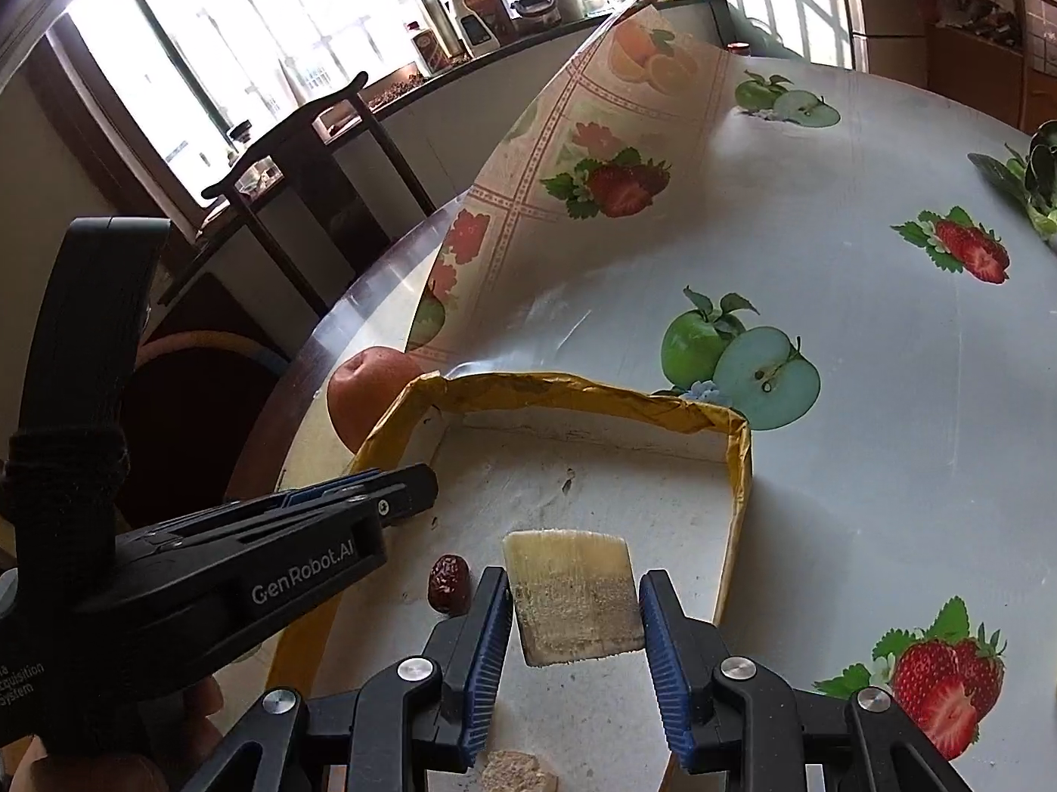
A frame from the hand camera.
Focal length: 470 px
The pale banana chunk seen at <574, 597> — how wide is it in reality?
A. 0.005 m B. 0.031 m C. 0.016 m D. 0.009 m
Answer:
B
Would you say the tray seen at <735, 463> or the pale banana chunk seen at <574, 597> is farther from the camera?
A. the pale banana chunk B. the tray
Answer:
B
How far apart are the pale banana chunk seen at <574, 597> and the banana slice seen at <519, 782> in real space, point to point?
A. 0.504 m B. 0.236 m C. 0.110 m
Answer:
C
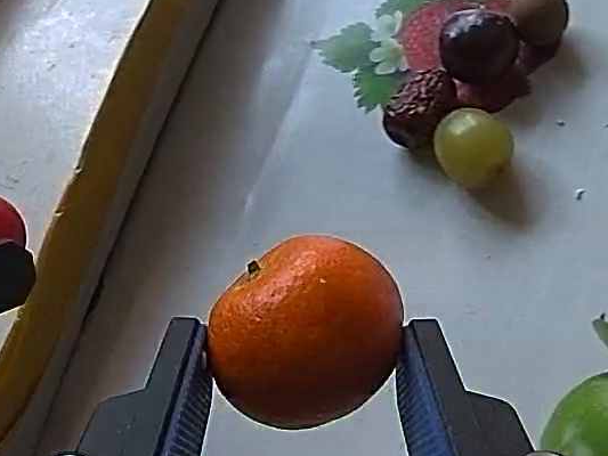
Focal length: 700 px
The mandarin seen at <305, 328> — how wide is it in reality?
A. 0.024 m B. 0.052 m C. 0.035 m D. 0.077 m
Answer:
C
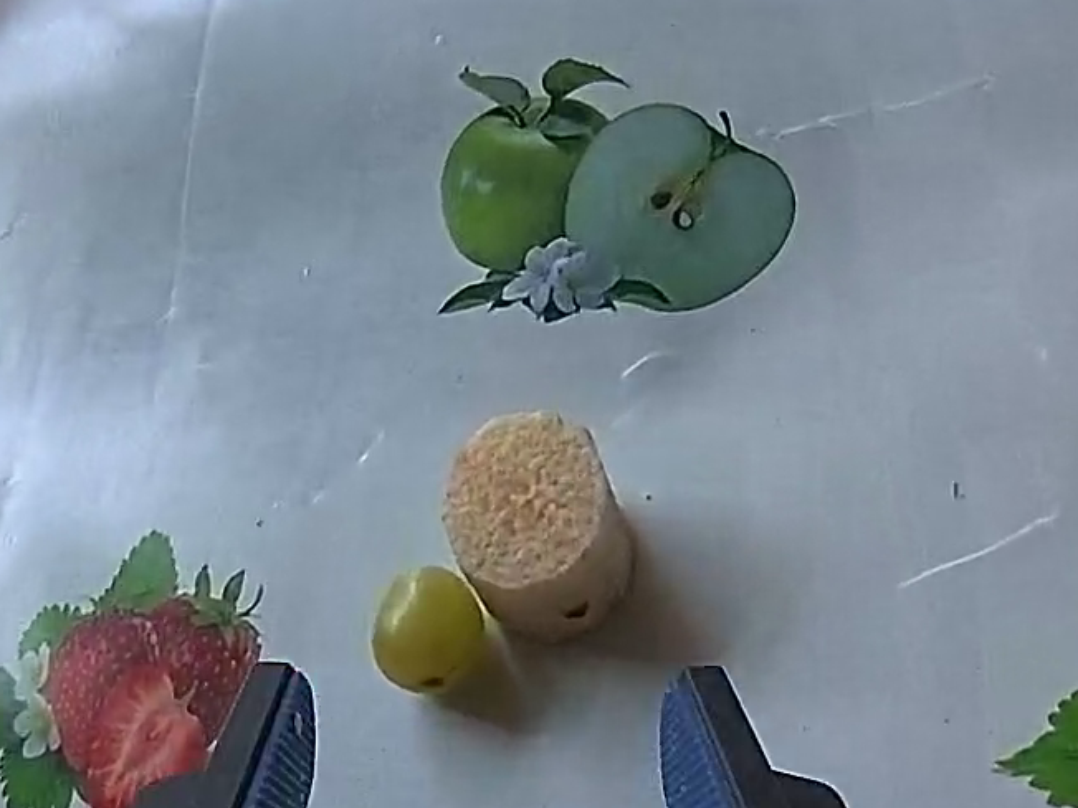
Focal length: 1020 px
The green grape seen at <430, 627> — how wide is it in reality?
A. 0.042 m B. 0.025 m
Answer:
B
